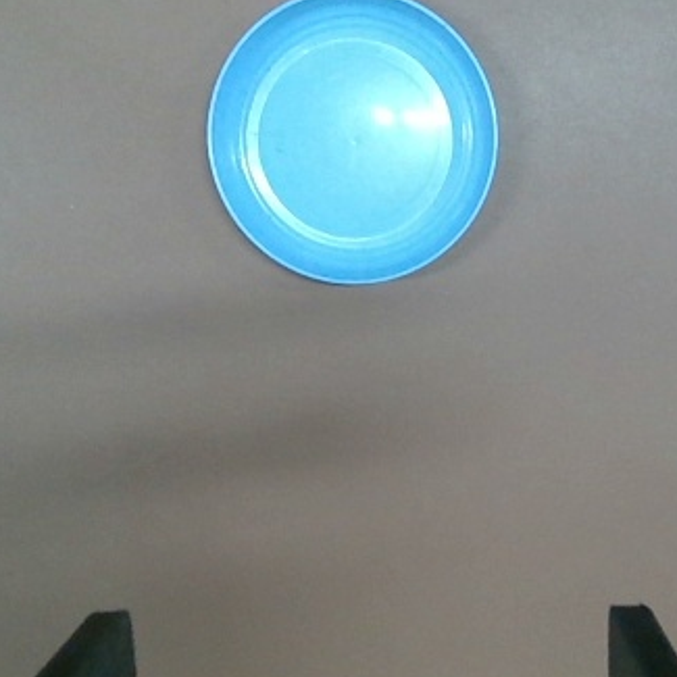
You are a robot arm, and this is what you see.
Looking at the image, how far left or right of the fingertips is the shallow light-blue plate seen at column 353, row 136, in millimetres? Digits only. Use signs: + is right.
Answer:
-36
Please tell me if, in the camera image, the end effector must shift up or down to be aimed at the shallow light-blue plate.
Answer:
up
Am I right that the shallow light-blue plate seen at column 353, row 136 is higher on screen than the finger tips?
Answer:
yes
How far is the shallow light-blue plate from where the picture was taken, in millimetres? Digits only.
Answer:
559
